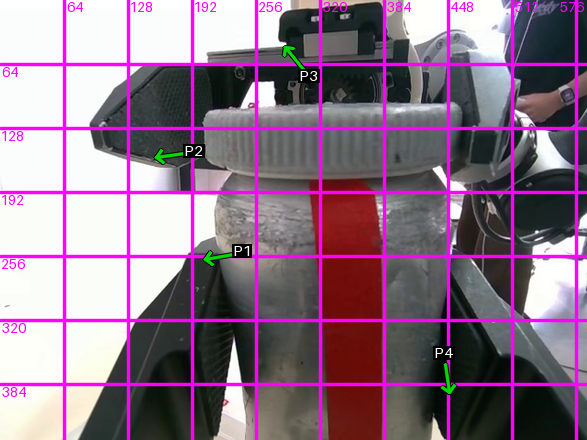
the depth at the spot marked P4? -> 6.7 centimeters
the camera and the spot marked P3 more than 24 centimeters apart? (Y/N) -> N
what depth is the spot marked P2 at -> 9.2 centimeters
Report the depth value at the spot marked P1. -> 7.5 centimeters
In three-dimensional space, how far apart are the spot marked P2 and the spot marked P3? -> 6.6 centimeters
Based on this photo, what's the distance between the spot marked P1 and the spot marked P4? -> 5.4 centimeters
